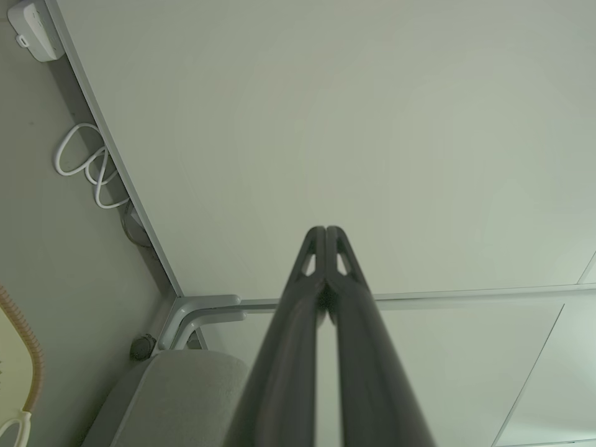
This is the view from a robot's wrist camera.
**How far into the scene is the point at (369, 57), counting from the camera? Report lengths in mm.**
The point at (369, 57) sits about 521 millimeters away.

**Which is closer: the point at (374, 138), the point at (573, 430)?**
That's the point at (374, 138).

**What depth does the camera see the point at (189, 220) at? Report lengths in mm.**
766 millimeters.

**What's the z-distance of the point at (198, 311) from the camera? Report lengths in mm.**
Around 979 millimeters.

